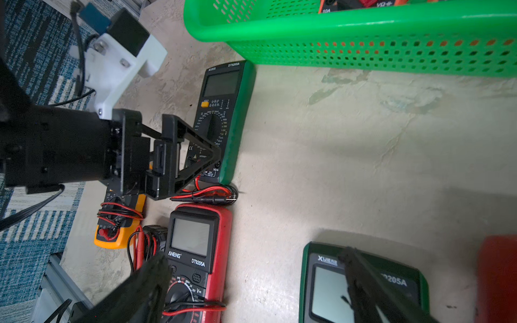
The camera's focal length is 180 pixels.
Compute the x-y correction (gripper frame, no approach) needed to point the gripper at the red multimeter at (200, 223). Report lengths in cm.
Left 7.0cm, down 7.8cm

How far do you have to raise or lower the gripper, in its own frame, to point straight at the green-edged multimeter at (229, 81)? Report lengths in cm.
Up 6.5cm

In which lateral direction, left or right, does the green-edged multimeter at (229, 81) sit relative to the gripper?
Left

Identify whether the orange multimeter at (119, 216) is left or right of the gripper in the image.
Left

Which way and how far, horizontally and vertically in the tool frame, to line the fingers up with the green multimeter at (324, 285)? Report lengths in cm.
Right 5.7cm, down 6.8cm

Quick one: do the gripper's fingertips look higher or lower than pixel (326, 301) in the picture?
Higher

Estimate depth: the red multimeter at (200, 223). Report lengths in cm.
22.5cm

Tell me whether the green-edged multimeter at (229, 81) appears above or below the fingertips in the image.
Above

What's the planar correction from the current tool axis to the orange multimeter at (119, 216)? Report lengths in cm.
Left 22.8cm, down 12.4cm

